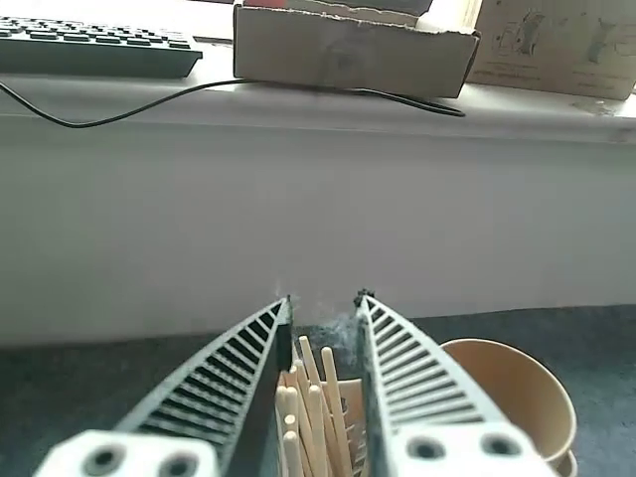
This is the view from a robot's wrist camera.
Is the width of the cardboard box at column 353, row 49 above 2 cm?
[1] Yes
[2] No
1
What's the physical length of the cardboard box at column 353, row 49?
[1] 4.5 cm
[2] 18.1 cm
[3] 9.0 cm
2
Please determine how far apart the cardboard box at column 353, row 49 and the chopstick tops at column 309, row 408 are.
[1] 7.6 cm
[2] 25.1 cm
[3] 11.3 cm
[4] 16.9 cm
2
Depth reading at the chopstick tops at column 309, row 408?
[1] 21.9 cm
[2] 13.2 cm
1
